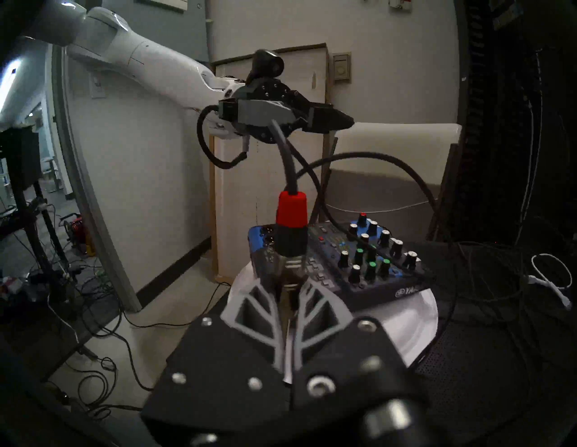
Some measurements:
- farther target (the surface at (214, 337), the surface at (223, 141)): the surface at (223, 141)
- range the surface at (93, 85) to the surface at (214, 337): 118.1 cm
- camera proximity the surface at (171, 279) vs the surface at (193, 341): the surface at (193, 341)
- distance from the surface at (171, 279) to the surface at (112, 308): 37.0 cm
